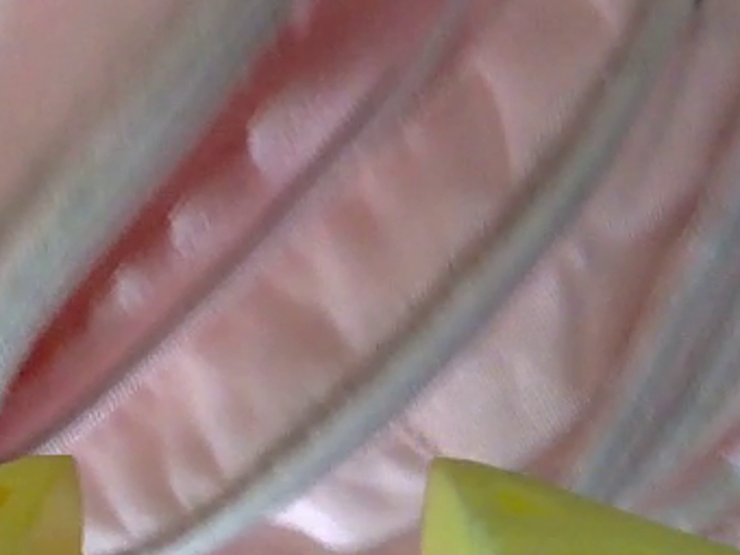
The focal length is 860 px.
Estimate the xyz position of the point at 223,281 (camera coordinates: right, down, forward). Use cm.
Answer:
(-2.8, 0.1, 15.9)

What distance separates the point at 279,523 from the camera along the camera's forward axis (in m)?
0.187

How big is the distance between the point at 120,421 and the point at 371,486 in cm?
5.2

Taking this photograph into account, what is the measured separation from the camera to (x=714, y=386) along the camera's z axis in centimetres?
16.6

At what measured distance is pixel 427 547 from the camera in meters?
0.099

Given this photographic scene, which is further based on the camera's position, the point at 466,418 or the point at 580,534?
the point at 466,418

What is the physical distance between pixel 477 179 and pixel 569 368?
0.041m

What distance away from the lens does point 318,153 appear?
15.0 cm

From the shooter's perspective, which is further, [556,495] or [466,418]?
[466,418]

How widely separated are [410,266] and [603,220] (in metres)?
0.035

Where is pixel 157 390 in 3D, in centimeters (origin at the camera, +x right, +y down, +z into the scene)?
(-4.3, 2.3, 17.0)

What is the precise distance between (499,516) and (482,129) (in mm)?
82

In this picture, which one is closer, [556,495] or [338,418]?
[556,495]

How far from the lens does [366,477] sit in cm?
17.7

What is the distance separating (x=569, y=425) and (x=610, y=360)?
1.5cm

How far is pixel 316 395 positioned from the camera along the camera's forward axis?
0.161 metres

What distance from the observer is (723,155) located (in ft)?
0.510

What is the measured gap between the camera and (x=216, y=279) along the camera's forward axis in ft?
0.522

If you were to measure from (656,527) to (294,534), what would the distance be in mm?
119

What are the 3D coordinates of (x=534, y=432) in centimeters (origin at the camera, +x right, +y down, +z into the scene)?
(3.0, 2.8, 16.9)

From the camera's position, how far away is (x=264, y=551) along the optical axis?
192mm
